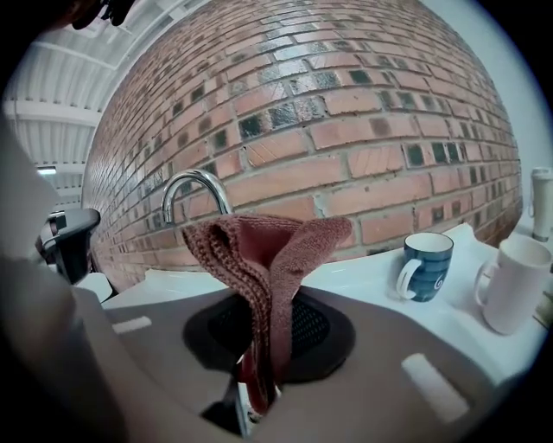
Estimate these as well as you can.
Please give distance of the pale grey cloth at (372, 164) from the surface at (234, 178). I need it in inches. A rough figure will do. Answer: Pale grey cloth not found.
How far is the surface at (292, 167) from where the picture was taken? I need it in inches. A rough figure will do. Answer: 9
Give the pixel coordinates of the faucet. Answer: (195, 174)
Estimate depth: the surface at (311, 212). I need it in inches. A rough figure will do. Answer: 9
